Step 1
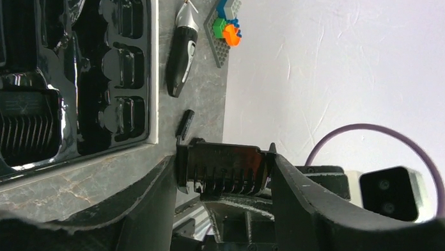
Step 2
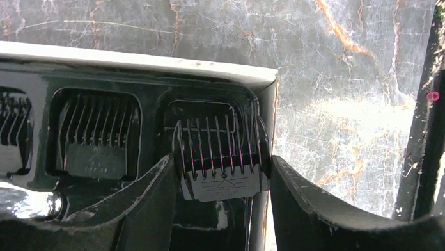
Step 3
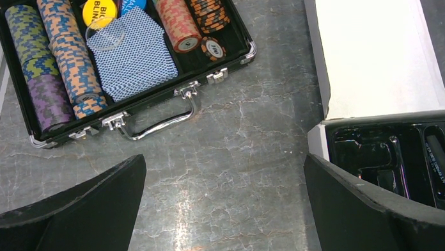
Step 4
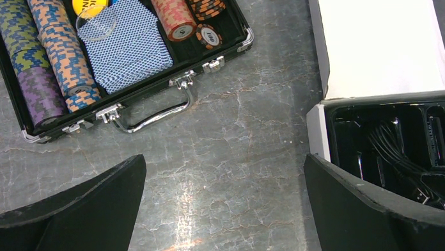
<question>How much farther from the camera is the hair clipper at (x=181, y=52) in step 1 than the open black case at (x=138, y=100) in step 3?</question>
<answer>14.2 centimeters</answer>
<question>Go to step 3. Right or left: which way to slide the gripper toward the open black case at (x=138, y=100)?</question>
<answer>left</answer>
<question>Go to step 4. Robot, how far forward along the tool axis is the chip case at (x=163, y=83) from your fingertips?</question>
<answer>about 17.1 centimeters</answer>
